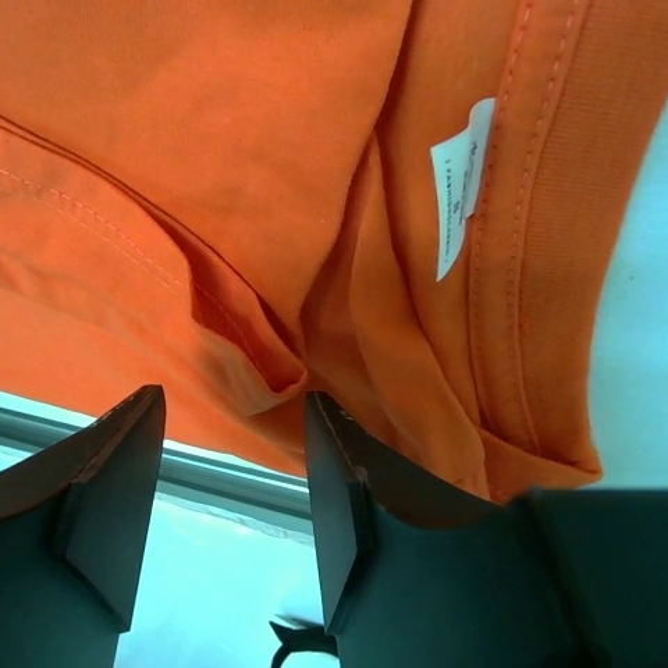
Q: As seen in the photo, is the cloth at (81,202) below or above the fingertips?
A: Above.
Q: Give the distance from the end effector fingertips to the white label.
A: 3.3 in.
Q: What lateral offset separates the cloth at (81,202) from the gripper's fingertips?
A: Left by 1.8 in.
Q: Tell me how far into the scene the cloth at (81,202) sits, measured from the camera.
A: 6.2 in.
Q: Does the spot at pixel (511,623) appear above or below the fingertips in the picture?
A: Below.
